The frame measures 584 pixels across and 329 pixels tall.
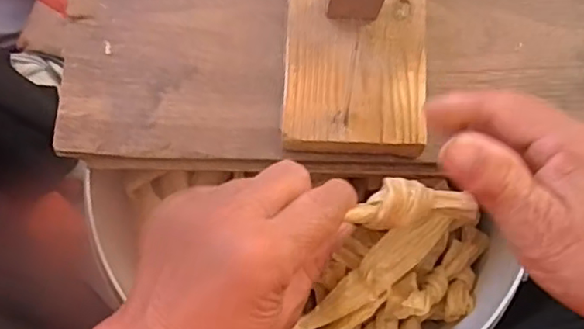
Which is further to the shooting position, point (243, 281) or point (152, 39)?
point (152, 39)

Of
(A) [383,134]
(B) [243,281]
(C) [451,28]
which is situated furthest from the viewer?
(C) [451,28]

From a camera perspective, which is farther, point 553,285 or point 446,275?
point 446,275

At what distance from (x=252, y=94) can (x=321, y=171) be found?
0.220 feet

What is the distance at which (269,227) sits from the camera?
0.826 feet

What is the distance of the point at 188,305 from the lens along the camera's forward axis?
255mm

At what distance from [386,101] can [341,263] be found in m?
0.14

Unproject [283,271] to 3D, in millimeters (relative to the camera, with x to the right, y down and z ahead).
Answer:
(-4, 45, 253)

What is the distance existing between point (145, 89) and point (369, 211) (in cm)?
17.8

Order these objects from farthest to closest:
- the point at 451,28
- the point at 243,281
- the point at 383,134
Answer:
the point at 451,28 > the point at 383,134 > the point at 243,281

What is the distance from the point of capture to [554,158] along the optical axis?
0.843 ft

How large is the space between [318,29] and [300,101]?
0.05 meters

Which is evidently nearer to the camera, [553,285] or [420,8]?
[553,285]

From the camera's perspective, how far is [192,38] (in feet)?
1.33

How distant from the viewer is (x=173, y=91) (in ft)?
1.29

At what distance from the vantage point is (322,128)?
369 mm

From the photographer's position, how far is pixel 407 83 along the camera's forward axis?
0.38m

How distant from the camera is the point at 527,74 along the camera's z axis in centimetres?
40.7

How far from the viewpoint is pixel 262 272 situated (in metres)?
0.25

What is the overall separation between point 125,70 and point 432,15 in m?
0.21

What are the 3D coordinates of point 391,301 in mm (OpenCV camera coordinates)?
(71, 98, 429)

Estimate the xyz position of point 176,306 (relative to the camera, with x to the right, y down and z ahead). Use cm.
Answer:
(-4.9, 6.1, 25.8)
